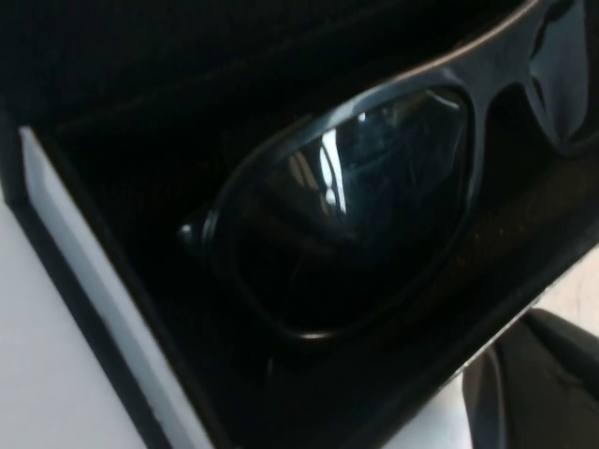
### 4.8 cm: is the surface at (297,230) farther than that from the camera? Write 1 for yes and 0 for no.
1

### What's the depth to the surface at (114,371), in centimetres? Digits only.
10.0

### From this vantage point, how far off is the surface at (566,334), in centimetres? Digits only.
9.8

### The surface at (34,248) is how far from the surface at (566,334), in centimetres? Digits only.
9.3

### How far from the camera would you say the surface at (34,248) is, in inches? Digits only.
3.9

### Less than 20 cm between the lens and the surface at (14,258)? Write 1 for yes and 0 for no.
1

